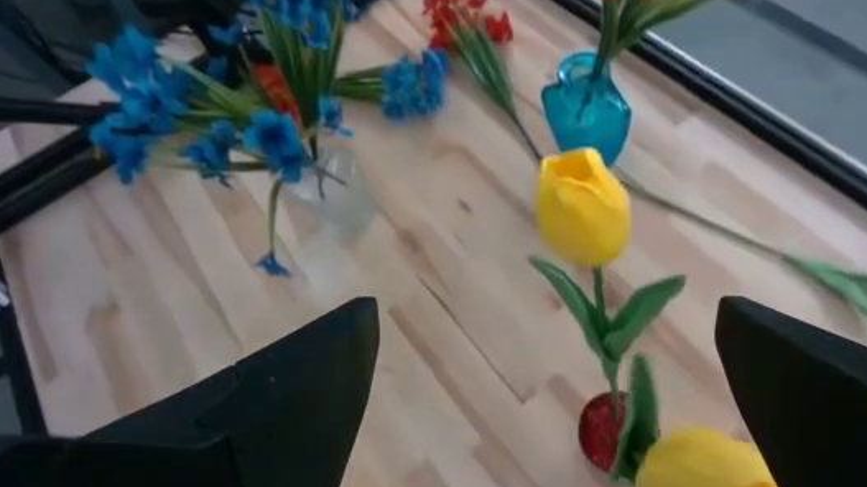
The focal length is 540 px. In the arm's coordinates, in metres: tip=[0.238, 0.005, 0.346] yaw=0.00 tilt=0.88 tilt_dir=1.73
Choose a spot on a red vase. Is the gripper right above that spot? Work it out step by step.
Red vase: at (599, 425)
Where the gripper would land: (602, 460)
Offset right in the image ~ -0.001 m
Offset up in the image ~ 0.019 m
Image right, in the arm's axes = (cos(yaw), sin(yaw)) = (cos(0.00), sin(0.00)) = (1.000, 0.000)
Image up, in the arm's axes = (-sin(yaw), cos(yaw)) = (0.000, 1.000)
Move = offset right * image right + offset up * image up = -0.001 * (1.000, 0.000) + 0.019 * (0.000, 1.000) = (-0.001, 0.019) m
New position = tip + move = (0.238, 0.005) + (-0.001, 0.019) = (0.237, 0.024) m
Distance to move = sqrt((-0.001)**2 + 0.019**2) = 0.019 m
Lined up (within 0.02 m)? 0.019 < 0.02, so yes
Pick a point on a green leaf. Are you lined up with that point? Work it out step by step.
Green leaf: at (639, 435)
Where the gripper would land: (602, 460)
Offset right in the image ~ 0.018 m
Offset up in the image ~ -0.004 m
Image right, in the arm's axes = (cos(yaw), sin(yaw)) = (cos(0.00), sin(0.00)) = (1.000, 0.000)
Image up, in the arm's axes = (-sin(yaw), cos(yaw)) = (0.000, 1.000)
Move = offset right * image right + offset up * image up = 0.018 * (1.000, 0.000) + (-0.004) * (0.000, 1.000) = (0.018, -0.004) m
New position = tip + move = (0.238, 0.005) + (0.018, -0.004) = (0.256, 0.001) m
Distance to move = sqrt(0.018**2 + (-0.004)**2) = 0.018 m
Lined up (within 0.02 m)? 0.018 < 0.02, so yes
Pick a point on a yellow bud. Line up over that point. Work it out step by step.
Yellow bud: at (581, 198)
Where the gripper would land: (602, 460)
Offset right in the image ~ 0.004 m
Offset up in the image ~ 0.056 m
Image right, in the arm's axes = (cos(yaw), sin(yaw)) = (cos(0.00), sin(0.00)) = (1.000, 0.000)
Image up, in the arm's axes = (-sin(yaw), cos(yaw)) = (0.000, 1.000)
Move = offset right * image right + offset up * image up = 0.004 * (1.000, 0.000) + 0.056 * (0.000, 1.000) = (0.004, 0.056) m
New position = tip + move = (0.238, 0.005) + (0.004, 0.056) = (0.242, 0.061) m
Distance to move = sqrt(0.004**2 + 0.056**2) = 0.056 m
Lined up before moving (within 0.02 m)? 0.056 >= 0.02, so no
